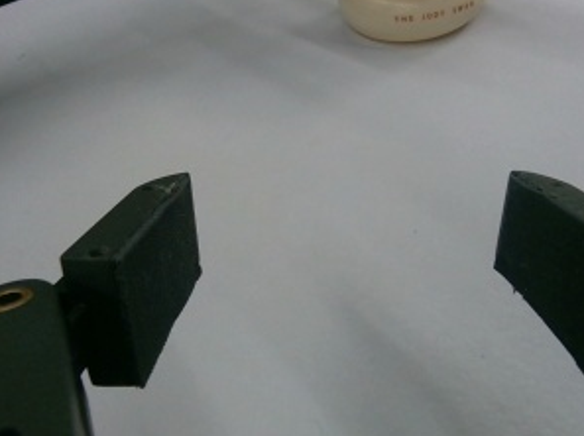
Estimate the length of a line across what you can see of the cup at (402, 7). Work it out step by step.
Real span ~ 9.3 cm
Edge pixels: (341, 7), (480, 7)
Apparent span = 480 - 341 = 139 px
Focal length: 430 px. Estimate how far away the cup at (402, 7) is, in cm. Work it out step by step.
Distance from the camera = focal length * real span / apparent span = 430 * 9.3 / 139 = 28.8 cm
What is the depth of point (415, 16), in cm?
27.2
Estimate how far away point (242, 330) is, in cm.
16.7
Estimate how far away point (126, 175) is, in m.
0.241
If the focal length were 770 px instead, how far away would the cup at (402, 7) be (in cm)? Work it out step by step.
Distance from the camera = focal length * real span / apparent span = 770 * 9.3 / 139 = 51.5 cm
